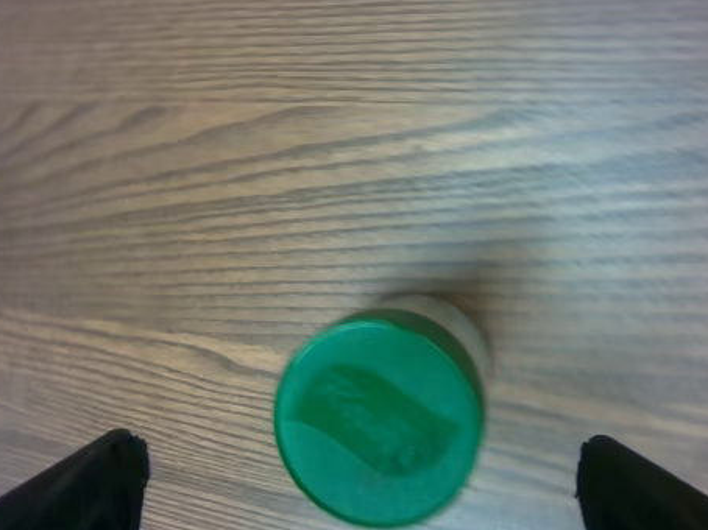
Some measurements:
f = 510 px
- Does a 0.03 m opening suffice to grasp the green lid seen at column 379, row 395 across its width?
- no
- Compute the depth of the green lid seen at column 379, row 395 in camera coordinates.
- Looks like 14.2 cm.
